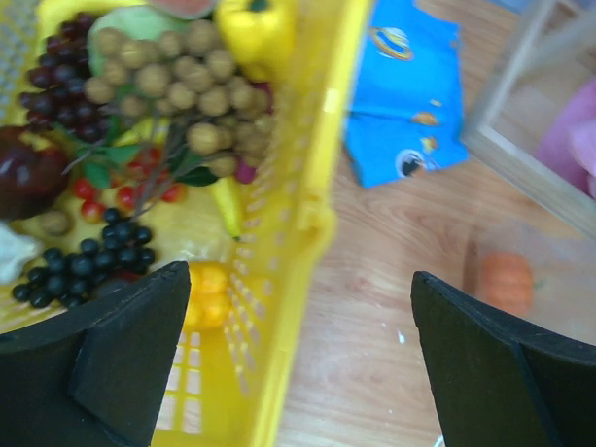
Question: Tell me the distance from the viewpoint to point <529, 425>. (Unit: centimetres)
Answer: 7.0

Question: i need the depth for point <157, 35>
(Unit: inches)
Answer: 13.6

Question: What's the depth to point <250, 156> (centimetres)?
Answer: 35.2

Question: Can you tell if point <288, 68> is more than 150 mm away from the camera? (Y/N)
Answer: Y

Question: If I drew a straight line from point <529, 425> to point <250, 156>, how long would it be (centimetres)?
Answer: 31.1

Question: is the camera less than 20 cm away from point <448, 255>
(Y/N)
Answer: N

